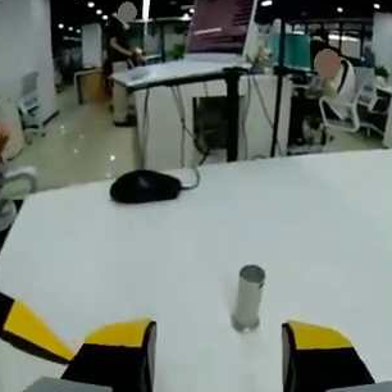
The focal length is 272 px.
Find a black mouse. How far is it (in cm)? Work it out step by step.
Location: (147, 185)
Endpoints: (110, 186), (181, 186)
Apparent size = 181 - 110 = 71 px
Real size ≈ 10.7 cm
Distance from the camera = focal length * real size / apparent size = 272 * 10.7 / 71 = 41.0 cm
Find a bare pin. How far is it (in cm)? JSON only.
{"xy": [247, 297], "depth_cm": 19.3}
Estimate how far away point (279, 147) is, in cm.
211.7
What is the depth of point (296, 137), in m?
2.151
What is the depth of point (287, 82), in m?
1.829
